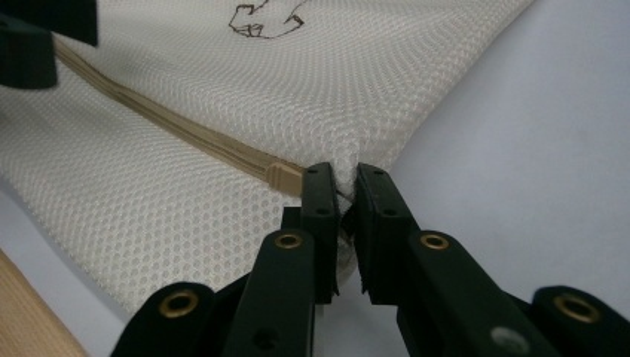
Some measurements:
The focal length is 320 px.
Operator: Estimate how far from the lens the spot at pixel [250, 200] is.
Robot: 0.117 m
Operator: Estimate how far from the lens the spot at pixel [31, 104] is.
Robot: 0.186 m
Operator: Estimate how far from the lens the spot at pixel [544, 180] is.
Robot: 0.139 m
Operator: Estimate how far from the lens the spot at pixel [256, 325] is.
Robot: 0.046 m
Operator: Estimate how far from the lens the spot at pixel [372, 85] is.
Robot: 0.146 m
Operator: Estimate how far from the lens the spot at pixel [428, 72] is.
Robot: 0.147 m
